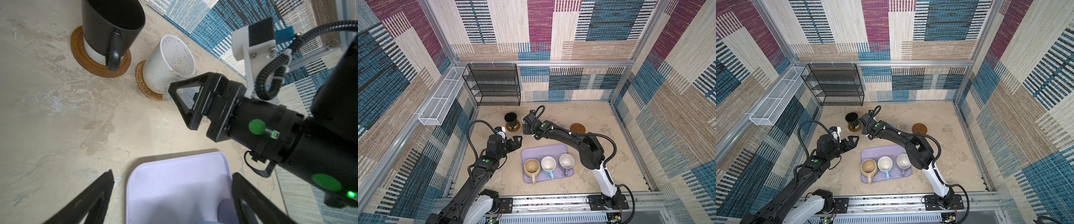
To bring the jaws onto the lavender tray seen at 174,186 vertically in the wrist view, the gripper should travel seventeen centimetres down.
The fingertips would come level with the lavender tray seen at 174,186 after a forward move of eleven centimetres.
